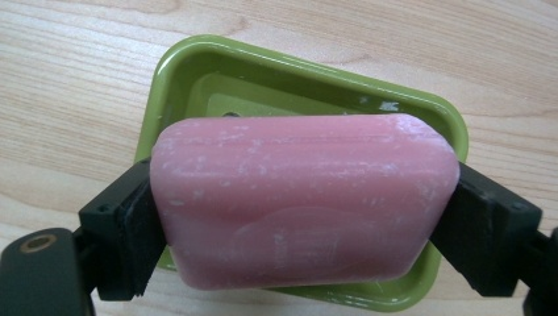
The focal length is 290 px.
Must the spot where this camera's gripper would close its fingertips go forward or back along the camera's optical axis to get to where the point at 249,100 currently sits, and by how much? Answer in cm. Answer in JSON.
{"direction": "forward", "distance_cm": 2.0}

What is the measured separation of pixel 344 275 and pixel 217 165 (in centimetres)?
4.8

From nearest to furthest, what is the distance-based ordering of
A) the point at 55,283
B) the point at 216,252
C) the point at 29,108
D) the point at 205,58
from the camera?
the point at 55,283, the point at 216,252, the point at 205,58, the point at 29,108

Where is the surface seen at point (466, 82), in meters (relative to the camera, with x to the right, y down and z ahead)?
(0.103, -0.041, 0.155)

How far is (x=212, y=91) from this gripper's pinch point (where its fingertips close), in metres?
0.06

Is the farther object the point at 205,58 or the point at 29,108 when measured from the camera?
the point at 29,108

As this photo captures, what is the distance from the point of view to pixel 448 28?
15.4cm

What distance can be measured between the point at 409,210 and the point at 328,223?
0.74 inches

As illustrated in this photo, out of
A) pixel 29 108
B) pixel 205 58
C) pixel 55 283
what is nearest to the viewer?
pixel 55 283

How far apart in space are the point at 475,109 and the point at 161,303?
0.639 feet

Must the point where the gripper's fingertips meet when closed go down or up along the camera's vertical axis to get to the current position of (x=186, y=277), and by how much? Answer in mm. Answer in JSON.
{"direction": "down", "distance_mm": 27}

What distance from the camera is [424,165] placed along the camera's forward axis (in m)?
0.06

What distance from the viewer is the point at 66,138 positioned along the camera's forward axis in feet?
0.46

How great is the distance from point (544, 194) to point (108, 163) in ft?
0.77

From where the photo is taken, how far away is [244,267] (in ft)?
0.25

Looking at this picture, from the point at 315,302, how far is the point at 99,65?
16.0 cm

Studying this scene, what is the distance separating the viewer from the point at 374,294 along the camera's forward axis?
0.12 metres

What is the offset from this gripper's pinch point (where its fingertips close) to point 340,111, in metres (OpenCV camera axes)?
(0.019, -0.028, 0.018)

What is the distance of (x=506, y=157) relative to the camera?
157 mm

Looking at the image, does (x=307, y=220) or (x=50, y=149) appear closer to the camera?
(x=307, y=220)

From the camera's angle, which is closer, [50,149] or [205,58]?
[205,58]

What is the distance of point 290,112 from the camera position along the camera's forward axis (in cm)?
13.2

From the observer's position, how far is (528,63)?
0.16 meters

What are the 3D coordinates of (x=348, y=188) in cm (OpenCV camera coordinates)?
(1.5, 0.7, 6.1)

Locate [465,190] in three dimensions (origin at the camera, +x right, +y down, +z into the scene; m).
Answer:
(0.045, 0.008, 0.069)

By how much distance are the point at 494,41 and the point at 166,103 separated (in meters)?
0.17

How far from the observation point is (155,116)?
10.5 cm
